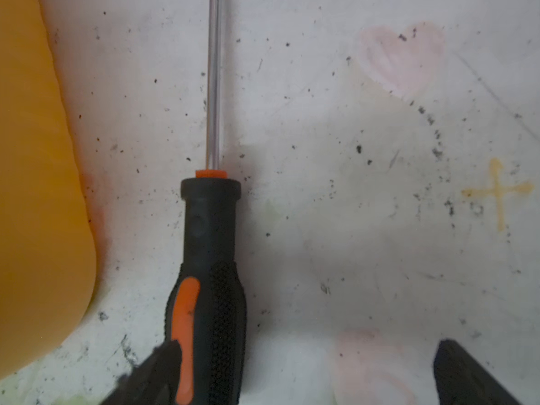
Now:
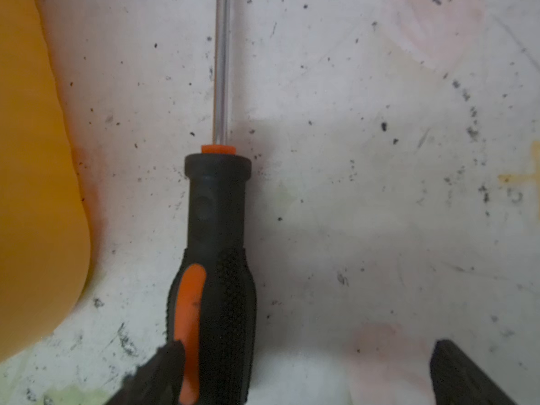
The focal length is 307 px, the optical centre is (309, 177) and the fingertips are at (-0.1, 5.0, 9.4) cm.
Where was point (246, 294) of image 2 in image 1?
[236, 303]
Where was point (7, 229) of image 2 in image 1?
[23, 249]
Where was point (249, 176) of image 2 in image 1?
[239, 196]
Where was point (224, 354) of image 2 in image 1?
[216, 358]
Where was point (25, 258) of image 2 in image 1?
[39, 274]
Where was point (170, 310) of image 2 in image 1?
[167, 319]
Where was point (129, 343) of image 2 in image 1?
[131, 353]
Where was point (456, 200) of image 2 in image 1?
[424, 214]
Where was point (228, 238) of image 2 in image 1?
[219, 253]
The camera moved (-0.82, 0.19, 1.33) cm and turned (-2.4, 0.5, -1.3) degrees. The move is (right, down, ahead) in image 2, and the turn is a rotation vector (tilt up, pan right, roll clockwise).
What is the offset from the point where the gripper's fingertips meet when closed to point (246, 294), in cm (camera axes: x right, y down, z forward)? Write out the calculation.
Match in image 1: (236, 303)
Lens distortion: small
With the camera's turn undone = (236, 303) rotated by (2.4, -0.5, 1.3) degrees = (232, 287)
Shift in x = 232 - 246 = -14 px
Pixels from centre = 232 - 309 = -77 px
Depth = (focal length * move right - pixels from centre * move ahead) / shift = (307 * (-0.82) - (-77) * 1.33) / (-14) = (-251.74 - (-102.41)) / (-14) = -149.33 / (-14) = 10.7 cm
Right of the camera ≈ -2.2 cm
Down from the camera ≈ 3.8 cm
Offset = (right, down, depth) - fingertips = (-2.2, 3.8, 10.7) - (-0.1, 5.0, 9.4) = (-2.1, -1.2, 1.3) cm
Between the fingers? no
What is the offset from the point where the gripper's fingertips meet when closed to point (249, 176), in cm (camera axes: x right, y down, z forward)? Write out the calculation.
Match in image 1: (239, 196)
Lens distortion: small
With the camera's turn undone = (239, 196) rotated by (2.4, -0.5, 1.3) degrees = (236, 182)
Shift in x = 236 - 249 = -13 px
Pixels from centre = 236 - 309 = -73 px
Depth = (focal length * move right - pixels from centre * move ahead) / shift = (307 * (-0.82) - (-73) * 1.33) / (-13) = (-251.74 - (-97.09)) / (-13) = -154.65 / (-13) = 11.9 cm
Right of the camera = (x - centre x) * depth / focal length = (249 - 309) * 11.9 / 307 = -2.3 cm
Down from the camera = (y - centre y) * depth / focal length = (176 - 177) * 11.9 / 307 = 0.0 cm
Offset = (right, down, depth) - fingertips = (-2.3, 0.0, 11.9) - (-0.1, 5.0, 9.4) = (-2.2, -5.0, 2.5) cm
Between the fingers? no
